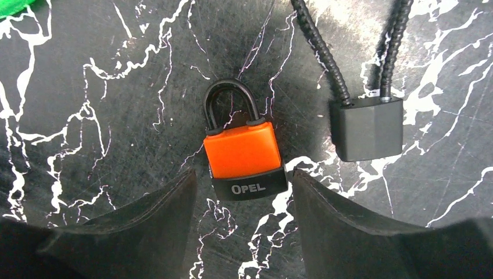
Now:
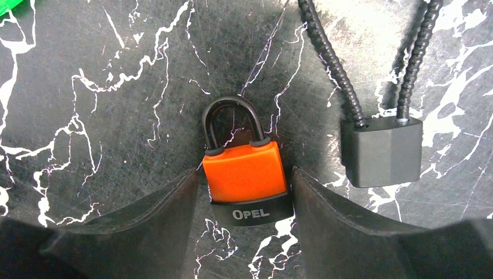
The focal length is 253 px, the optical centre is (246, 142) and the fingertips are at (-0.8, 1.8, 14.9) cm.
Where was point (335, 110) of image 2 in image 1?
[324, 92]
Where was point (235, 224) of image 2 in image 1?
[234, 198]
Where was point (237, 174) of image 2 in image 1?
[235, 151]
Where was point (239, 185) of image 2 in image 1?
[237, 161]
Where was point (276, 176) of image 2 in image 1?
[271, 153]
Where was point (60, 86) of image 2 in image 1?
[73, 74]
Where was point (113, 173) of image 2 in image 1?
[121, 156]
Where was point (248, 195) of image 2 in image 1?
[245, 171]
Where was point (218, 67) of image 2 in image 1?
[217, 53]
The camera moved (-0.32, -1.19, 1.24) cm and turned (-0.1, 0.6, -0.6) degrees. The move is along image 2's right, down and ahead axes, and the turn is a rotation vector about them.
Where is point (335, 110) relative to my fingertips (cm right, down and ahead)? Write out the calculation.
In image 1: (324, 92)
Lens distortion: small
Corrected for the turn = (324, 92) rotated by (0.1, -0.6, 0.6) degrees = (322, 93)
Parallax in y = 93 - 110 = -17 px
Pixels from centre = 93 - 142 = -49 px
Depth = (focal length * move down - pixels from centre * move ahead) / parallax = (253 * (-1.19) - (-49) * 1.24) / (-17) = (-301.07 - (-60.76)) / (-17) = -240.31 / (-17) = 14.1 cm
Right of the camera = (x - centre x) * depth / focal length = (335 - 246) * 14.1 / 253 = 5.0 cm
Down from the camera = (y - centre y) * depth / focal length = (110 - 142) * 14.1 / 253 = -1.8 cm
From the fingertips = (right, down, depth) - fingertips = (5.0, -1.8, 14.1) - (-0.8, 1.8, 14.9) = (5.8, -3.6, -0.8) cm
Between the fingers? no
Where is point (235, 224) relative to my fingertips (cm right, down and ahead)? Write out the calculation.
In image 1: (234, 198)
Lens distortion: small
Corrected for the turn = (234, 198) rotated by (0.1, -0.6, 0.6) degrees = (231, 197)
Parallax in y = 197 - 224 = -27 px
Pixels from centre = 197 - 142 = 55 px
Depth = (focal length * move down - pixels from centre * move ahead) / parallax = (253 * (-1.19) - 55 * 1.24) / (-27) = (-301.07 - 68.2) / (-27) = -369.27 / (-27) = 13.7 cm
Right of the camera = (x - centre x) * depth / focal length = (235 - 246) * 13.7 / 253 = -0.6 cm
Down from the camera = (y - centre y) * depth / focal length = (224 - 142) * 13.7 / 253 = 4.4 cm
From the fingertips = (right, down, depth) - fingertips = (-0.6, 4.4, 13.7) - (-0.8, 1.8, 14.9) = (0.2, 2.6, -1.2) cm
Between the fingers? maybe
